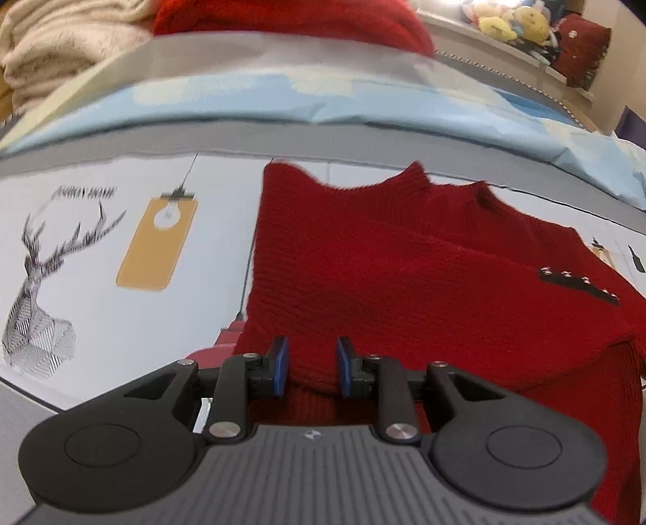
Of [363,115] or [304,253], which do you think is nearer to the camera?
[304,253]

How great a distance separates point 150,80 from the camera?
1.381 feet

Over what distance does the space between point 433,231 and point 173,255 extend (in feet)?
0.808

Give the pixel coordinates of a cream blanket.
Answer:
[59,39]

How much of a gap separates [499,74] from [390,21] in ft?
2.480

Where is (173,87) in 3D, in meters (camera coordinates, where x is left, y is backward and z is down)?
(0.253, -0.416, -0.324)

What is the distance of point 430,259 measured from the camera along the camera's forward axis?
0.235 m

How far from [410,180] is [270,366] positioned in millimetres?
263

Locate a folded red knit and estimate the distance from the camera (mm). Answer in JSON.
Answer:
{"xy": [291, 17], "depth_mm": 393}

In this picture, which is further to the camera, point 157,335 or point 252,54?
point 252,54

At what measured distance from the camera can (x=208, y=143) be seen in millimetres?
360

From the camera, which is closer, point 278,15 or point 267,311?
point 267,311

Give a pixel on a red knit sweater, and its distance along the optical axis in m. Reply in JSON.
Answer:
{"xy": [403, 275], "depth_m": 0.218}

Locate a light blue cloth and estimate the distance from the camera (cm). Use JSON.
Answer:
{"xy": [283, 104], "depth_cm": 40.8}

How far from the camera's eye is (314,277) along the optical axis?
0.202 metres

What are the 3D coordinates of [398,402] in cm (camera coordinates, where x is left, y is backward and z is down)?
(-2.2, -7.2, 3.5)

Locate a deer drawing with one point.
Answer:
(28, 323)

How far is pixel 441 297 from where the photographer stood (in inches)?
8.34

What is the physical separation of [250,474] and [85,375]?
0.230 m

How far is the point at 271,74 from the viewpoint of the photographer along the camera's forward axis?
456mm

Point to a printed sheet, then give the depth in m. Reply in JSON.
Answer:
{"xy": [120, 290], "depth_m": 0.231}

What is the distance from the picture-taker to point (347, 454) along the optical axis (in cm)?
5.3

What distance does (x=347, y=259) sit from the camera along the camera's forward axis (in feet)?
0.726
